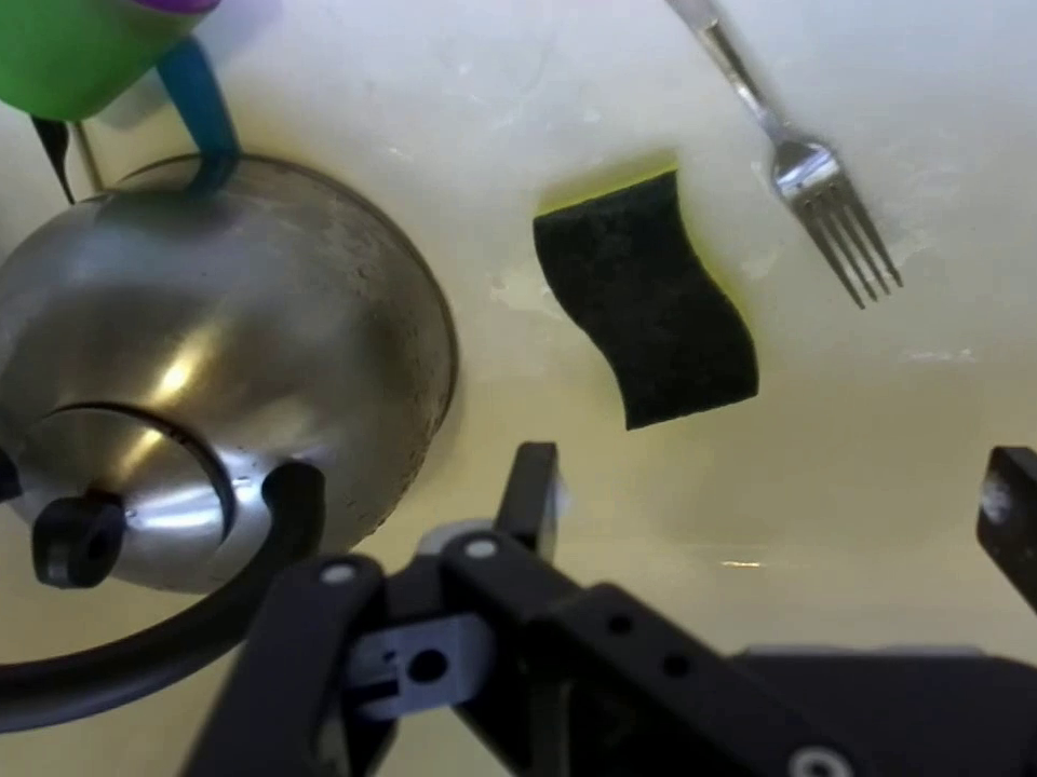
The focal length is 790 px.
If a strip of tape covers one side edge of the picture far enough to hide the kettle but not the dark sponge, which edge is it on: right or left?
left
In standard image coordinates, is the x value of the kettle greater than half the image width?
no
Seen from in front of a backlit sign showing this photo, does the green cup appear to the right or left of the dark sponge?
left
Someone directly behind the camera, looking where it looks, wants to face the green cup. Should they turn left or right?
left
